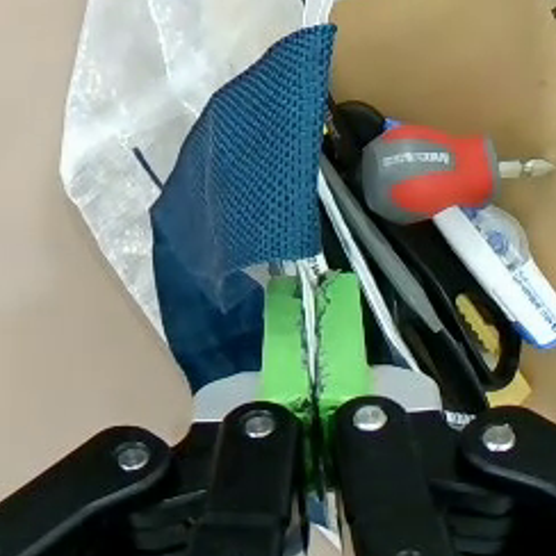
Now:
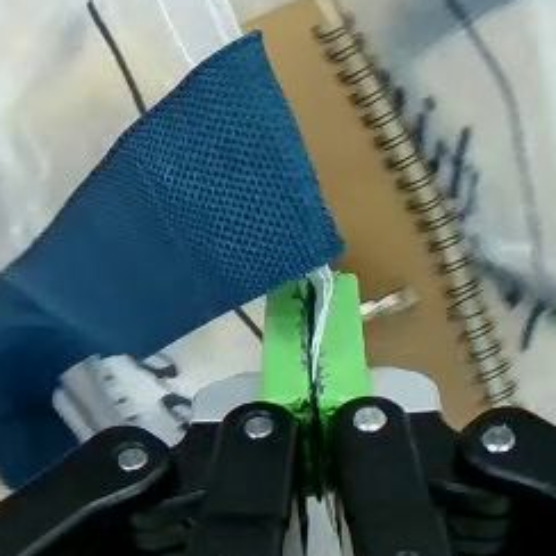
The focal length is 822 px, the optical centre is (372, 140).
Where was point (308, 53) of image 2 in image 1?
out of view
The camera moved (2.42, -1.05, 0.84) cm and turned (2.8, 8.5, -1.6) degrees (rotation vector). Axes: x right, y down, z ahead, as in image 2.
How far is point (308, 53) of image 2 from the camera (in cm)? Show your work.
Match in image 1: out of view, so can't triangulate
Estimated depth ≈ 20.1 cm
